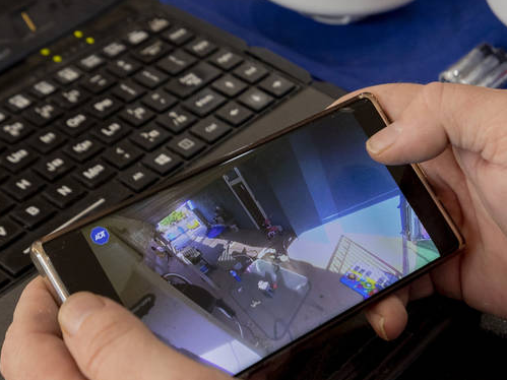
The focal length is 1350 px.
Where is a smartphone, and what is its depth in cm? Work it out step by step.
Location: (262, 240)
Edges: (54, 292), (438, 200)
Size in pixels = √((438 − 54)² + (292 − 200)²) = 395 px
Actual size ≈ 14.2 cm
Distance from the camera = focal length × actual size ÷ size in pixels = 1350 × 14.2 ÷ 395 = 48.5 cm
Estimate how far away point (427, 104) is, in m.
0.513
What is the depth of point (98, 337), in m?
0.437
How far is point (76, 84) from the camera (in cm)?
59.4
